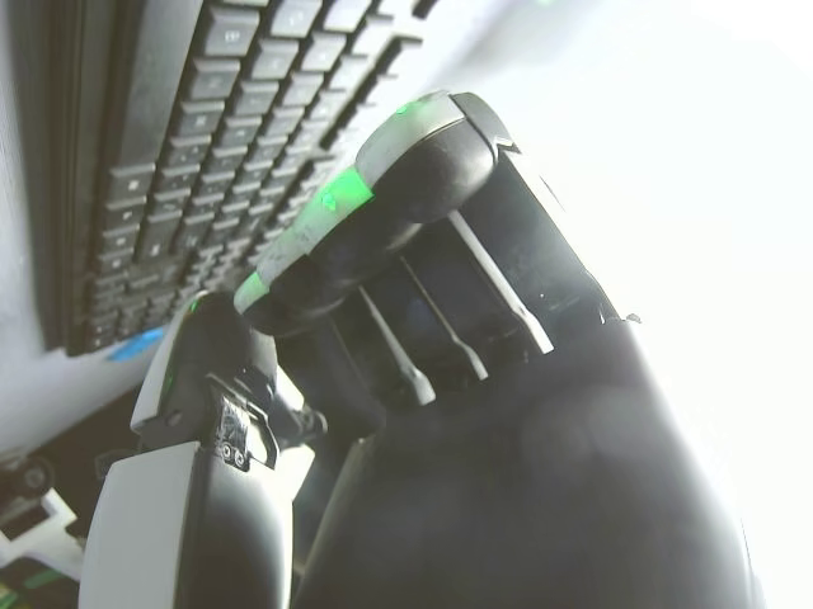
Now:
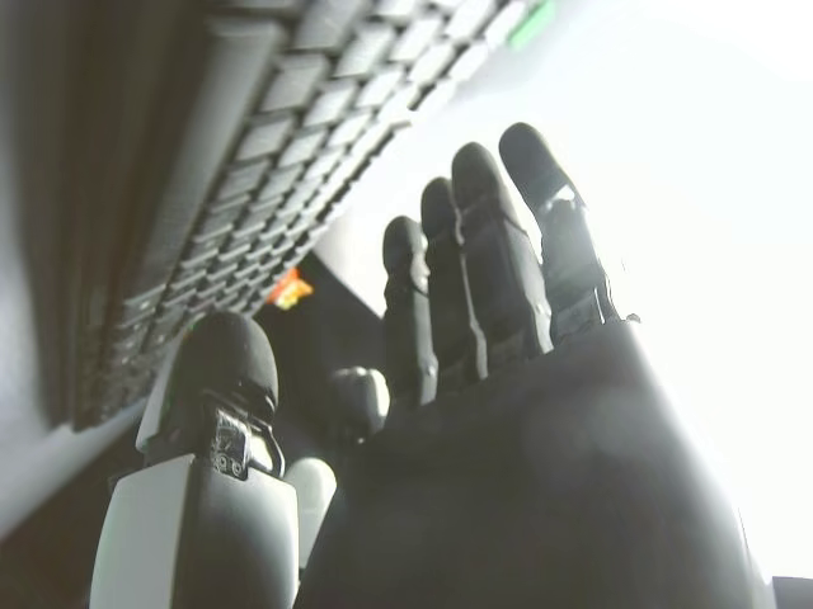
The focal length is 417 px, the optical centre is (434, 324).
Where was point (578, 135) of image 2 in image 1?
[604, 122]
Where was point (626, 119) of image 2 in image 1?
[654, 108]
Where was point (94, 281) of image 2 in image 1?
[77, 129]
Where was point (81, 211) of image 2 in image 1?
[66, 33]
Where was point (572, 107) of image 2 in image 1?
[599, 92]
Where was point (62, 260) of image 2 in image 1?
[51, 106]
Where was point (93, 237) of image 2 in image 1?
[74, 66]
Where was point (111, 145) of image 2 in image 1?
out of view
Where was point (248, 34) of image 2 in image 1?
out of view
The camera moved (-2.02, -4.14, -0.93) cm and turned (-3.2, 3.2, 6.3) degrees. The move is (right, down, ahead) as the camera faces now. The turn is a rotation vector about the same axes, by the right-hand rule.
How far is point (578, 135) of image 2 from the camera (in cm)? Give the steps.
In image 1: (604, 122)
Lens distortion: small
Without the rotation = (604, 122) rotated by (3.2, -3.2, -6.3) degrees = (558, 80)
Disparity in y = 80 - 135 = -55 px
Pixels from centre = 80 - 324 = -244 px
Depth = (focal length × move down - pixels from centre × move ahead) / disparity = (417 × (-4.14) - (-244) × (-0.93)) / (-55) = (-1726.38 - 226.92) / (-55) = -1953.3 / (-55) = 35.5 cm
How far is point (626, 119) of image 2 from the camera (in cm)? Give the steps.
In image 1: (654, 108)
Lens distortion: small
Without the rotation = (654, 108) rotated by (3.2, -3.2, -6.3) degrees = (605, 62)
Disparity in y = 62 - 119 = -57 px
Pixels from centre = 62 - 324 = -262 px
Depth = (focal length × move down - pixels from centre × move ahead) / disparity = (417 × (-4.14) - (-262) × (-0.93)) / (-57) = (-1726.38 - 243.66) / (-57) = -1970.04 / (-57) = 34.6 cm
